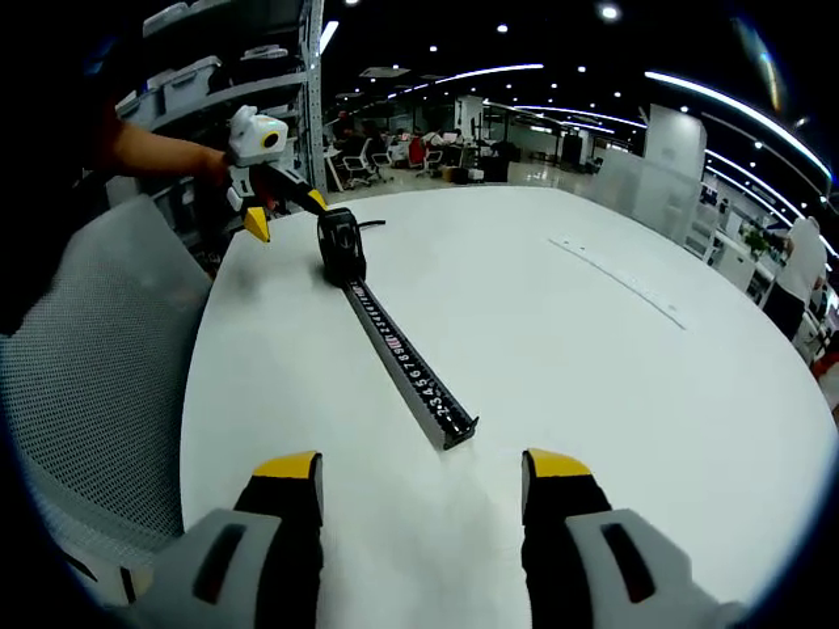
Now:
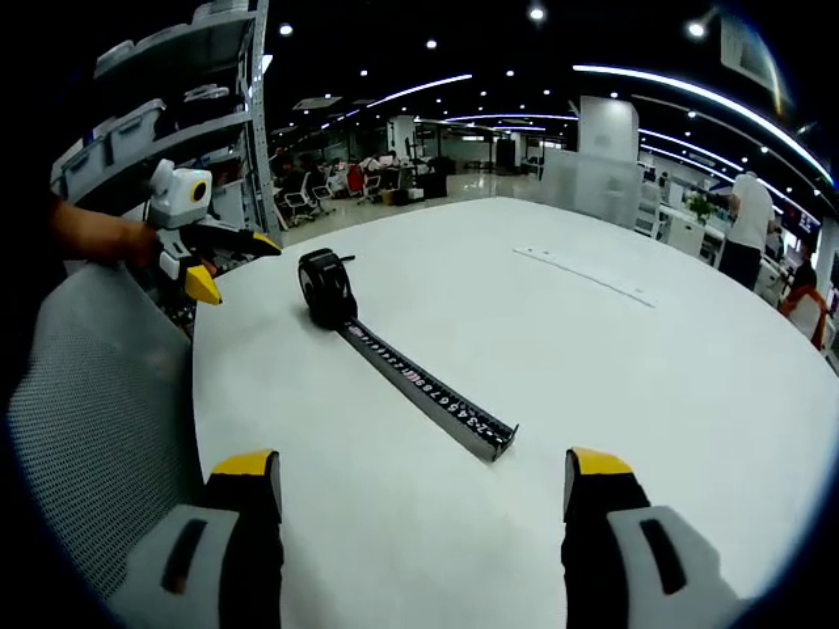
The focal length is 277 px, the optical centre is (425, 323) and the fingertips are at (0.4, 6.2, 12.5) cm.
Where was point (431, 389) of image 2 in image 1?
[407, 360]
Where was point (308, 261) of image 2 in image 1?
[324, 217]
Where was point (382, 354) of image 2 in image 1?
[373, 317]
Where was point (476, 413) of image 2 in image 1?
[442, 394]
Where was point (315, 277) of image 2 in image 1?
[327, 233]
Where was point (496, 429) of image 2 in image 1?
[457, 416]
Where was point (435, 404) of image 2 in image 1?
[405, 376]
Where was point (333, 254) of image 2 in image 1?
[350, 214]
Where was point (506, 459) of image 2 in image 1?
[461, 450]
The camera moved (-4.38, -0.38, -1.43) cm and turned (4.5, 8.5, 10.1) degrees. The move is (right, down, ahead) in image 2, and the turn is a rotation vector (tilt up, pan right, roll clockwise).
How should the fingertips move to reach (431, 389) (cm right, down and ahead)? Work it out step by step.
Match in image 1: (407, 360)
Lens distortion: small
With the camera's turn undone = (407, 360) rotated by (-4.5, -8.5, -10.1) degrees = (374, 390)
Shift in x = 374 - 431 = -57 px
Pixels from centre = 374 - 425 = -51 px
Depth = (focal length * move right - pixels from centre * move ahead) / shift = (277 * (-4.38) - (-51) * (-1.43)) / (-57) = (-1213.26 - 72.93) / (-57) = -1286.19 / (-57) = 22.6 cm
Right of the camera = (x - centre x) * depth / focal length = (431 - 425) * 22.6 / 277 = 0.5 cm
Down from the camera = (y - centre y) * depth / focal length = (389 - 323) * 22.6 / 277 = 5.4 cm
Offset = (right, down, depth) - fingertips = (0.5, 5.4, 22.6) - (0.4, 6.2, 12.5) = (0.1, -0.8, 10.1) cm
Between the fingers? no
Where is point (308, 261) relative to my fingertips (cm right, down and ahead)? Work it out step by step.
Match in image 1: (324, 217)
Lens distortion: too large to triangulate
Depth ~ 29.9 cm
Right of the camera ~ -13.8 cm
Down from the camera ~ -7.3 cm
Offset = (right, down, depth) - fingertips = (-13.8, -7.3, 29.9) - (0.4, 6.2, 12.5) = (-14.2, -13.5, 17.4) cm
Between the fingers? no
